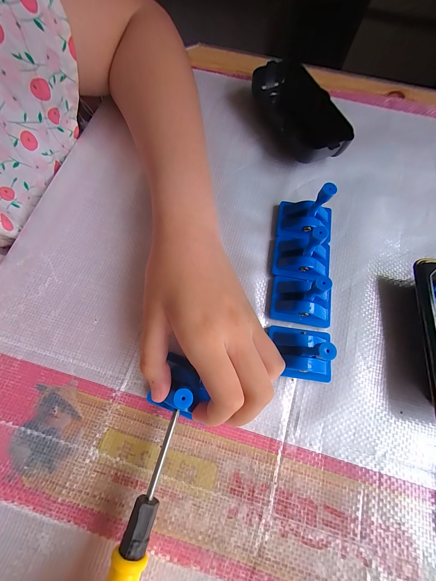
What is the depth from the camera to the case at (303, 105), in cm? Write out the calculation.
Edge pixels: (267, 62), (336, 156)
True size parallel to the image plane ≈ 11.1 cm
Size in the image = √((336 − 267)² + (156 − 62)²) = 117 px
Focal length ≈ 230 px
Depth = focal length × true size ÷ size in the image = 230 × 11.1 ÷ 117 = 21.8 cm
